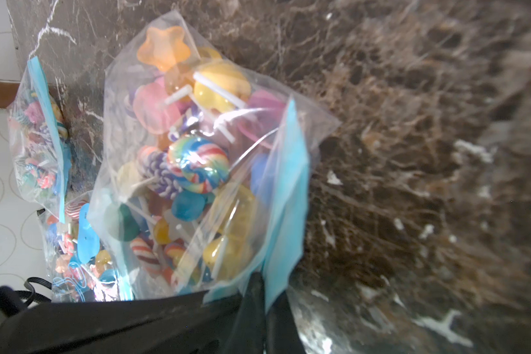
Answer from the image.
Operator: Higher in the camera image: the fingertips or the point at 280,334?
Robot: the fingertips
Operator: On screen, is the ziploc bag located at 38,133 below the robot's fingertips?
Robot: no
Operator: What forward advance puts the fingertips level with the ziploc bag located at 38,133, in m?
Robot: 0.172
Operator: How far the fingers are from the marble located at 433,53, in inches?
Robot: 3.8
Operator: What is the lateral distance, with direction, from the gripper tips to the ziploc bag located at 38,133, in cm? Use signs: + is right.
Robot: -26.4
